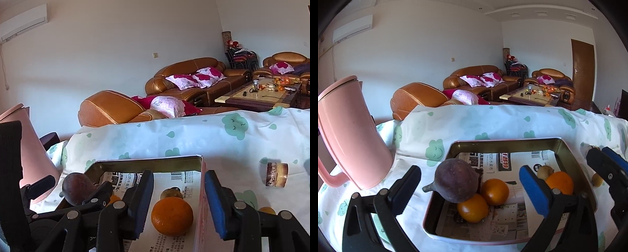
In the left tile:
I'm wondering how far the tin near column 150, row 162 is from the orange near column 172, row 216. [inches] Around 4.4 in.
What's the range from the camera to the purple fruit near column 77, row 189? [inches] Around 7.3 in.
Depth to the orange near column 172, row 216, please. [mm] Around 145 mm.
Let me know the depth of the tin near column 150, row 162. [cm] Around 24.7 cm.
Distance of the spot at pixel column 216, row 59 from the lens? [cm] Around 337.0 cm.
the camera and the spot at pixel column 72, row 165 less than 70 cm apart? Yes.
